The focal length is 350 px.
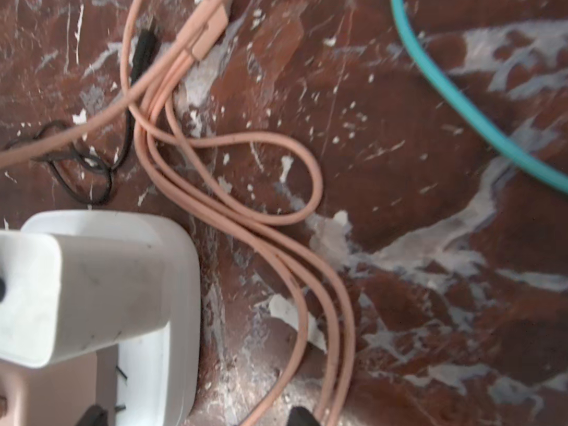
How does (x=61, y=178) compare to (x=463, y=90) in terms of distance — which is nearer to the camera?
(x=463, y=90)

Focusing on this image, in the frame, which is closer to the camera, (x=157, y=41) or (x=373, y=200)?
(x=373, y=200)

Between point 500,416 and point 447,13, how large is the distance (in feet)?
0.417

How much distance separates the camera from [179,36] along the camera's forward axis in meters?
0.153

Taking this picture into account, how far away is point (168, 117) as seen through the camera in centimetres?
16.0

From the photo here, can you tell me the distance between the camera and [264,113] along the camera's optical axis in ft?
0.513

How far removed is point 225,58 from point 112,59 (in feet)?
0.225

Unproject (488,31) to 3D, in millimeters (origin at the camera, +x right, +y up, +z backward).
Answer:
(65, 56, -140)

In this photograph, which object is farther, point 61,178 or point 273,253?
point 61,178

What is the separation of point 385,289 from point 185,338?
7.9cm

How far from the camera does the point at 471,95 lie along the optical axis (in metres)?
0.140

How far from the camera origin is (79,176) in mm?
180

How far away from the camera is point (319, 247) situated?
0.487 ft

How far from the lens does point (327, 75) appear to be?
15.1 cm

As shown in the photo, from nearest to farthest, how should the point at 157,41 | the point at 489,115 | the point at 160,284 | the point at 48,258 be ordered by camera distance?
1. the point at 48,258
2. the point at 160,284
3. the point at 489,115
4. the point at 157,41

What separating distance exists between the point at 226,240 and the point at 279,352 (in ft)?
0.162

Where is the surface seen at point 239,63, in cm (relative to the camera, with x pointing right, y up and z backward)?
(-2.1, 6.3, -16.0)

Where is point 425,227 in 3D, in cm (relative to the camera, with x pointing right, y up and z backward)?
(4.7, -0.5, -14.1)

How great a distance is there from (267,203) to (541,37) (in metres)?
0.100

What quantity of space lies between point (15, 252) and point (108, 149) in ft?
0.361

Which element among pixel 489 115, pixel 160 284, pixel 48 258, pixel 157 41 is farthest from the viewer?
pixel 157 41

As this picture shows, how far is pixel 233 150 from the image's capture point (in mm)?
159

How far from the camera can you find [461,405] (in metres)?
0.135
